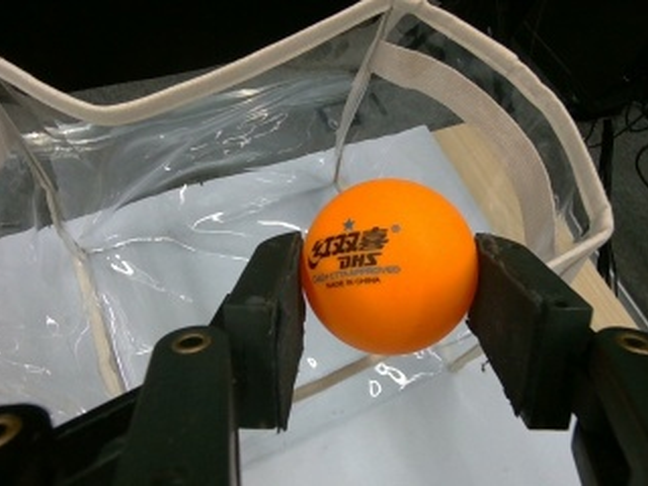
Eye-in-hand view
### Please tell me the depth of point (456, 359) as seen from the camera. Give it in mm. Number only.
339

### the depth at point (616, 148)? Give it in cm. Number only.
138.8

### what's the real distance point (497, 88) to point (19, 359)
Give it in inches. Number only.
14.7

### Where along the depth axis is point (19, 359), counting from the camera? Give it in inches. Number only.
13.0

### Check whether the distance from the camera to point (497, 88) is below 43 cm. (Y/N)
Y

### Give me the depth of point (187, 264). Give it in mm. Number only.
375

